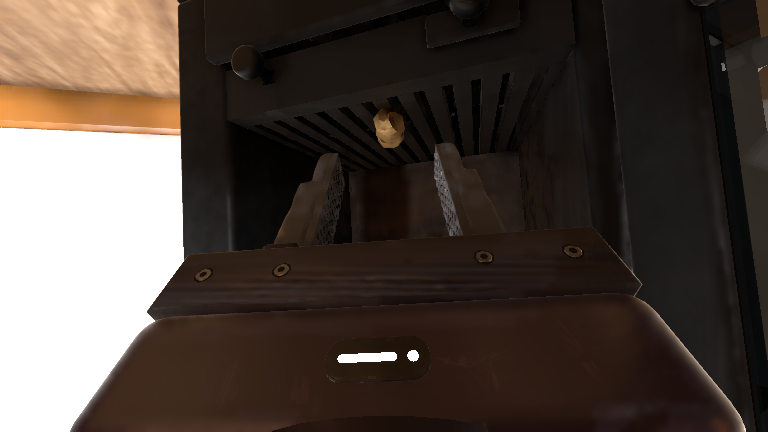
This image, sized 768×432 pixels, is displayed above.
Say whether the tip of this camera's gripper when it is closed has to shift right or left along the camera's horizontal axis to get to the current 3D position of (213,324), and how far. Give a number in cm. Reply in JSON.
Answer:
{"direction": "left", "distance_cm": 3.9}

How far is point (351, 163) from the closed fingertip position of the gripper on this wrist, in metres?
0.293

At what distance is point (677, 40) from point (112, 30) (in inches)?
31.70

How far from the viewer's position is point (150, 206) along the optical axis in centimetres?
78.6

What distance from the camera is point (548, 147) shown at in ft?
0.863

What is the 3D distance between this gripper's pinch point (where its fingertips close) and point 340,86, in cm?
10.5

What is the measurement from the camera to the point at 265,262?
77mm

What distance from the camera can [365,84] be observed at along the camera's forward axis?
22.2cm

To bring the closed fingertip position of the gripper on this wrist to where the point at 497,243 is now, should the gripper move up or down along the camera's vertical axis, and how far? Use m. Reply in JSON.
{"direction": "down", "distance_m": 0.035}

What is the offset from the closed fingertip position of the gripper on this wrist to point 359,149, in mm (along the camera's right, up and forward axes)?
(-33, 57, 214)

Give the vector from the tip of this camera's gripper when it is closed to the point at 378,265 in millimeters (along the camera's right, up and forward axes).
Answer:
(-4, -40, -89)

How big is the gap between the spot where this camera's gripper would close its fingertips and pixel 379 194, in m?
0.325

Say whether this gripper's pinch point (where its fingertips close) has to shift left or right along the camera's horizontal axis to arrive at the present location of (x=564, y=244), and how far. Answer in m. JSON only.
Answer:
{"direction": "right", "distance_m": 0.042}

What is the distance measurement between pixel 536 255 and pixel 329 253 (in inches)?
2.02

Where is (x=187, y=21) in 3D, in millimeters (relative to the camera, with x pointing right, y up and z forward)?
(-187, 185, 280)

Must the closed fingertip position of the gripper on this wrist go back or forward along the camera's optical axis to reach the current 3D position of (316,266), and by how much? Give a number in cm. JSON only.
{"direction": "back", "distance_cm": 8.7}

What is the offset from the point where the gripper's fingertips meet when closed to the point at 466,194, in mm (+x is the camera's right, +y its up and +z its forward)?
(30, -20, -48)

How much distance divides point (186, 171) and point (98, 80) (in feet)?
2.355

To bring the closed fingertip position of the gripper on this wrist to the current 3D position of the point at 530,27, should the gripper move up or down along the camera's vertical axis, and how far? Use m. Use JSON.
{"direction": "up", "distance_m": 0.093}

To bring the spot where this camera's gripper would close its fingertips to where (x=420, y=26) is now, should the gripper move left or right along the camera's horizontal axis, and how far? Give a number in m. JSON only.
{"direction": "right", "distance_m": 0.024}
